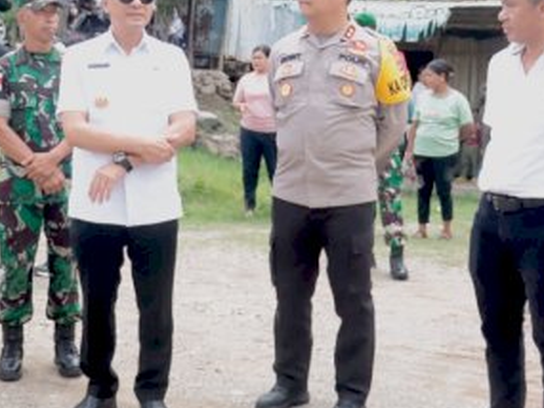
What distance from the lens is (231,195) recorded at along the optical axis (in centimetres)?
1282

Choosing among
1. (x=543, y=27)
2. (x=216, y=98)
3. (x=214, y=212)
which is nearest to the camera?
(x=543, y=27)

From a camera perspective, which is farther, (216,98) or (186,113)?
(216,98)

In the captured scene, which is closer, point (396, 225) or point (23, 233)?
point (23, 233)

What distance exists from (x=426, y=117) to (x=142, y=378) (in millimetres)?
6489

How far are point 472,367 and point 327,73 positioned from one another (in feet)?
7.12

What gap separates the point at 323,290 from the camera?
836cm

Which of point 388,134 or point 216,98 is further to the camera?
point 216,98

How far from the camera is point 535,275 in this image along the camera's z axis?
4.21 m

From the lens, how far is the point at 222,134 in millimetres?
17142

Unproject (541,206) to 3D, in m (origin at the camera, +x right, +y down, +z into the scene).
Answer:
(1.00, 0.01, 4.18)

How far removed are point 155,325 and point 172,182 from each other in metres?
0.62

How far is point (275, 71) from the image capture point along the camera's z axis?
509 cm

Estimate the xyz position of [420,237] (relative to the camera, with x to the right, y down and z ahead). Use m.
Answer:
(1.51, 0.34, 11.42)

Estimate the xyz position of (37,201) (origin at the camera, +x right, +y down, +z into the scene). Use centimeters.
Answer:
(-116, -1, 559)

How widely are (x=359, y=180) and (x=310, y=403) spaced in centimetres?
115

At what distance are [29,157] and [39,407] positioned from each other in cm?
114

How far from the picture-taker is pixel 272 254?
5135 mm

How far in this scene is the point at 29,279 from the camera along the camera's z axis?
5.54m

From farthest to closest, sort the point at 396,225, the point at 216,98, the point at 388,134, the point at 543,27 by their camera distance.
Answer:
the point at 216,98 > the point at 396,225 > the point at 388,134 > the point at 543,27

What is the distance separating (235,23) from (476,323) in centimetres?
1563

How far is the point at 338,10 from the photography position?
4.87 metres

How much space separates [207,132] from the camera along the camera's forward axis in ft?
56.0
